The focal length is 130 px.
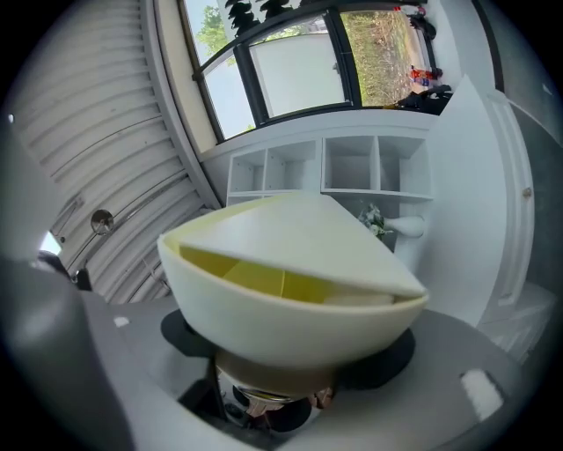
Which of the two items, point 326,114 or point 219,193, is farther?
point 219,193

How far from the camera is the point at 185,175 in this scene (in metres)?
1.424

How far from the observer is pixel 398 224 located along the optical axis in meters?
0.492

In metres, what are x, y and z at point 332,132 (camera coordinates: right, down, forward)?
(0.300, -0.564, 0.701)

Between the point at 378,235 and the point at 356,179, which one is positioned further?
the point at 356,179

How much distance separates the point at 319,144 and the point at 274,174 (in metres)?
0.332

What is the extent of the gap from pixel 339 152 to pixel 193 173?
157.7 cm

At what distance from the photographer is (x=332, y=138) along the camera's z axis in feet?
1.824

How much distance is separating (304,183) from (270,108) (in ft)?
2.809

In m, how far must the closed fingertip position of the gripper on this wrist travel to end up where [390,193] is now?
0.579

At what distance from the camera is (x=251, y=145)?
0.984m

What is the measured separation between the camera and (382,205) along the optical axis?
691 mm

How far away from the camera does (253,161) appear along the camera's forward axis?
940 millimetres

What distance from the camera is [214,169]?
135.8cm

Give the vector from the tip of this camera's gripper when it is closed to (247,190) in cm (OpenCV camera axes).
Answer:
(-27.9, -31.5, 91.0)

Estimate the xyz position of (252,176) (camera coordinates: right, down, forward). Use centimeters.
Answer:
(-25.6, -39.2, 105.5)

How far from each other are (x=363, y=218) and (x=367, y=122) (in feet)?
1.852

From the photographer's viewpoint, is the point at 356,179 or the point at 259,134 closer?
the point at 356,179

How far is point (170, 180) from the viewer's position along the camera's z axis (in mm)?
1228

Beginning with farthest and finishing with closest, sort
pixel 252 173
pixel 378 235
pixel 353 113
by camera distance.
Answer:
pixel 252 173 → pixel 353 113 → pixel 378 235

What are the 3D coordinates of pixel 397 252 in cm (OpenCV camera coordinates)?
(63.1, 16.0, 59.6)

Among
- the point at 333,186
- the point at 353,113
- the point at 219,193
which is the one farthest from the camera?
the point at 219,193

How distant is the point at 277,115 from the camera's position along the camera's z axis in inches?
39.45

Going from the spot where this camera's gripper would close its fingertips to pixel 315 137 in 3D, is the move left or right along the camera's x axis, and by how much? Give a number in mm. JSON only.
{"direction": "right", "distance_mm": 165}

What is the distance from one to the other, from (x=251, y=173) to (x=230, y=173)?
208mm

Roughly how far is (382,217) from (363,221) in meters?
0.089
